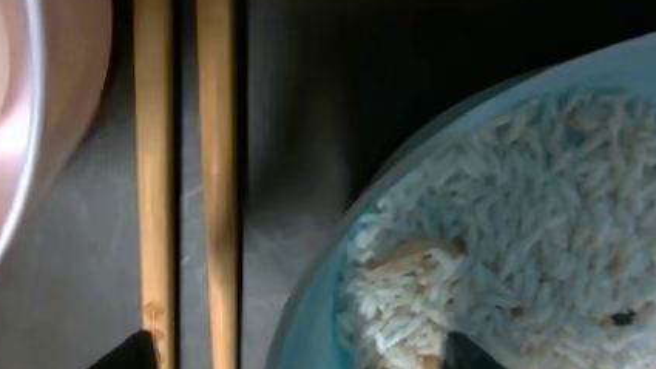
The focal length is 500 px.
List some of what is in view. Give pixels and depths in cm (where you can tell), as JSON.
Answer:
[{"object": "wooden chopsticks", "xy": [158, 148], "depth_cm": 11.2}, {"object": "light-blue bowl", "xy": [321, 326]}]

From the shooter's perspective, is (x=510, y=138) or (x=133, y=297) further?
(x=133, y=297)

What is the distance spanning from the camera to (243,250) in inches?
4.83

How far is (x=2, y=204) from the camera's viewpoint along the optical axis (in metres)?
0.106

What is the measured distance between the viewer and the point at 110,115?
0.112m

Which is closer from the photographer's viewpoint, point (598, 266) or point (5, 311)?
point (598, 266)

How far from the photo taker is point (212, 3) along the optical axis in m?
0.101

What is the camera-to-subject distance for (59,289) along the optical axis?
0.129 metres

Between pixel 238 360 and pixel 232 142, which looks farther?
pixel 238 360

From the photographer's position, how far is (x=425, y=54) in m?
0.105

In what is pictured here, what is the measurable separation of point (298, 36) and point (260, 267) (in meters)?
0.056

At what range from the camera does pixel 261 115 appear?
0.363 feet

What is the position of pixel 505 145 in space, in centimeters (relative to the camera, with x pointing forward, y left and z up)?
(10.3, -3.5, 0.8)

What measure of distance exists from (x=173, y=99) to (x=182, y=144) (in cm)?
1.1

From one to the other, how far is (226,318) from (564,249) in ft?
0.266

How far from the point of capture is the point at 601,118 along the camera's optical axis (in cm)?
10.1

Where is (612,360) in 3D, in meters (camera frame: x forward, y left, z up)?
(0.117, -0.065, -0.040)

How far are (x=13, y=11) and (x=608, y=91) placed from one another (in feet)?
0.401
